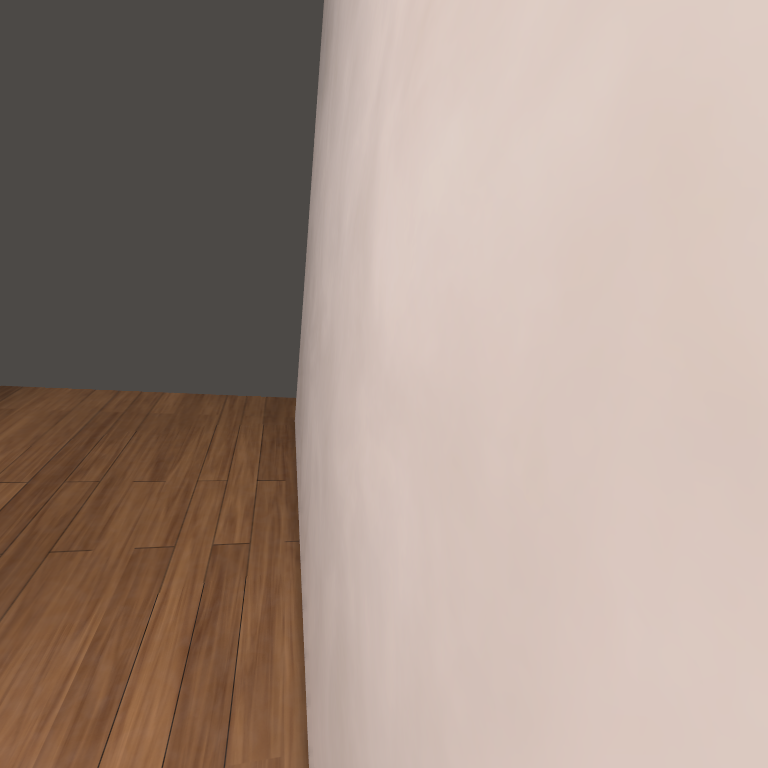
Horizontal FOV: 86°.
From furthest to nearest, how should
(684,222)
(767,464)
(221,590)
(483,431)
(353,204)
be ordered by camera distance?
(221,590) > (353,204) > (483,431) > (684,222) > (767,464)

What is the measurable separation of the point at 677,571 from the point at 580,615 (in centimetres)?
5.3

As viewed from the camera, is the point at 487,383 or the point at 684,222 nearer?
the point at 684,222

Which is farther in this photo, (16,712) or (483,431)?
(16,712)

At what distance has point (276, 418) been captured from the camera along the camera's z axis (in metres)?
2.758

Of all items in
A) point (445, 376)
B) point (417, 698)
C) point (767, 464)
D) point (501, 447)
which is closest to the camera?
point (767, 464)

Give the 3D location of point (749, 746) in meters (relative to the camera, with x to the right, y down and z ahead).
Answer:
(0.093, 0.093, 0.105)

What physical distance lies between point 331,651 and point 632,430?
0.804 m

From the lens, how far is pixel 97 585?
1395 mm

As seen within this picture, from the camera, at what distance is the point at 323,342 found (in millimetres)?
1190

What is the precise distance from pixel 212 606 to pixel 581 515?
1.547m

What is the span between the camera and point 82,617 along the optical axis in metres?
1.283

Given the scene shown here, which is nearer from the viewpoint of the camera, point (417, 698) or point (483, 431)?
point (483, 431)

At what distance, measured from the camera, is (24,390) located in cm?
264.1

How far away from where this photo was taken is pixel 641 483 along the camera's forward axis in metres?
0.139

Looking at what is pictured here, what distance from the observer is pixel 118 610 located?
1321mm

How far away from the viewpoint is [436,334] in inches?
12.98

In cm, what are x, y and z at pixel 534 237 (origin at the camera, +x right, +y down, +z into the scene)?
(7.6, -7.4, 20.7)

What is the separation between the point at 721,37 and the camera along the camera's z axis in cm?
12.1

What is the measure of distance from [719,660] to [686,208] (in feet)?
0.434

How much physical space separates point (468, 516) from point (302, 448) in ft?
5.443

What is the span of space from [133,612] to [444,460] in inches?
58.81

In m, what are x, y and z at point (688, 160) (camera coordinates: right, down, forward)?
(0.096, -0.070, 0.129)
